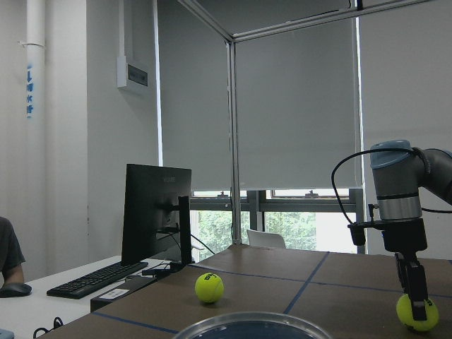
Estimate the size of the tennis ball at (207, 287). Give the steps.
True size: about 6.6 cm
Endpoints: (195, 287), (223, 287)
Size in pixels = 223 - 195 = 28 px
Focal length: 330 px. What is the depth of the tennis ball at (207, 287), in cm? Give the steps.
Depth = focal length * true size / size in pixels = 330 * 6.6 / 28 = 77.8 cm
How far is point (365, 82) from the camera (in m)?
2.40
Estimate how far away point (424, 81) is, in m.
2.25
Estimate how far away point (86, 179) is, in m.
2.28
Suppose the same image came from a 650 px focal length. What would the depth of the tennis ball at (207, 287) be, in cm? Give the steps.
Depth = focal length * true size / size in pixels = 650 * 6.6 / 28 = 153.2 cm
